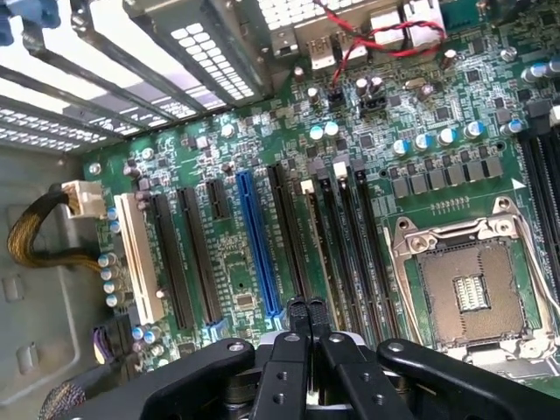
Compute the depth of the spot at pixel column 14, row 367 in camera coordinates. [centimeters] 17.6 centimeters.
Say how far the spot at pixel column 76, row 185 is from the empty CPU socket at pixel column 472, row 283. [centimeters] 24.9 centimeters.
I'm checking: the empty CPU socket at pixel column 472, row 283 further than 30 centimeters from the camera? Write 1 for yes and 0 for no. 0
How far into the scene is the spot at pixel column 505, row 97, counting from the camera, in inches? 7.7 inches.
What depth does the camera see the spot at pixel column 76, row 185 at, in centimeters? 21.8 centimeters.
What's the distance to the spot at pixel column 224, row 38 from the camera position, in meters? 0.141 meters.
